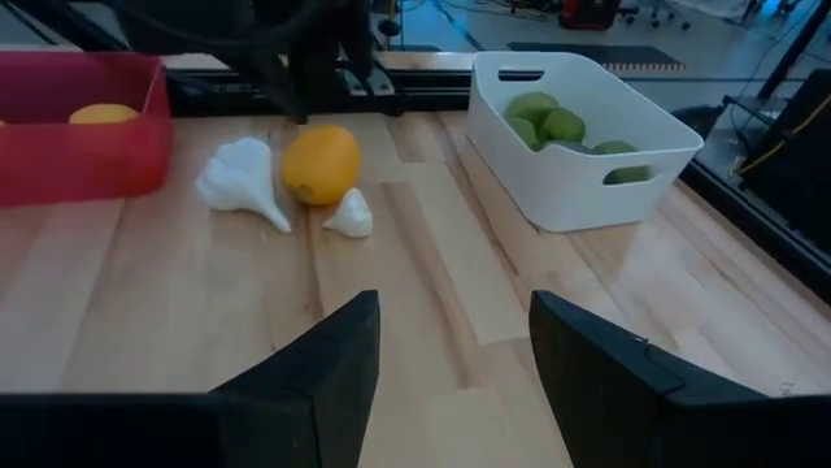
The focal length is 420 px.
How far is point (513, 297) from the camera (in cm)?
30.1
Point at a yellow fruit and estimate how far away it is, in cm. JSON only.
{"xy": [321, 156], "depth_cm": 32.0}
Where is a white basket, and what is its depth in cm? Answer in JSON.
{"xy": [552, 177], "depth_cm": 32.4}
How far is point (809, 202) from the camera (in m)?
1.737
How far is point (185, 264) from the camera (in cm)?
28.7
